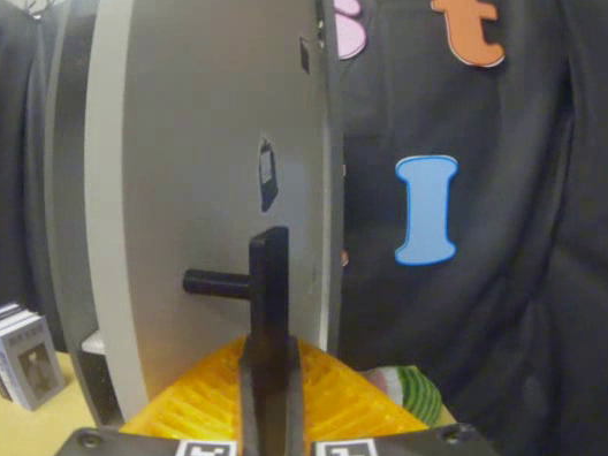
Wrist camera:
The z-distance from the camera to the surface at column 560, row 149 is 86.4 centimeters.
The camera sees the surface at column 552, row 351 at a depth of 88.7 centimeters.
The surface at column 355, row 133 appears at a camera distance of 90.0 centimeters.
